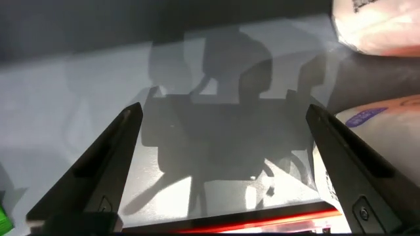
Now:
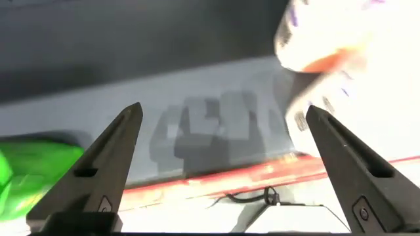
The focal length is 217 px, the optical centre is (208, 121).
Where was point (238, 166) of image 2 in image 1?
[228, 217]
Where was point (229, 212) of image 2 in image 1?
out of view
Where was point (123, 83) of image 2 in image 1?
[28, 68]
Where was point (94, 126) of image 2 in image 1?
out of view
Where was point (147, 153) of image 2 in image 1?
hidden
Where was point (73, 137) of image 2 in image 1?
out of view
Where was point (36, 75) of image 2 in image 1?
out of view
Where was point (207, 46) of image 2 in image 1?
out of view
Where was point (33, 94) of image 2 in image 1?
out of view
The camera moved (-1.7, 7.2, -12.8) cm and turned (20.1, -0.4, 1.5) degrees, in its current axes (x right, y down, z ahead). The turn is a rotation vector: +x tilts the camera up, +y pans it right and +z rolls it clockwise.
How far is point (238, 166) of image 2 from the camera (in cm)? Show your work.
In image 1: (228, 217)
Lens distortion: small
Corrected for the turn = (228, 217) rotated by (-20.1, 0.4, -1.5) degrees = (240, 330)
Parallax in y = 330 − 166 = 164 px
Pixels from centre = 330 − 121 = 209 px
Depth = (focal length × move down − pixels from centre × move ahead) ÷ parallax = (217 × 7.2 − 209 × (-12.8)) ÷ 164 = (1562.4 − (-2675.2)) ÷ 164 = 4237.6 ÷ 164 = 25.8 cm
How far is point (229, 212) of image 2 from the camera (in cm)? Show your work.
In image 1: out of view, so can't triangulate
Depth by eye ≈ 25.6 cm
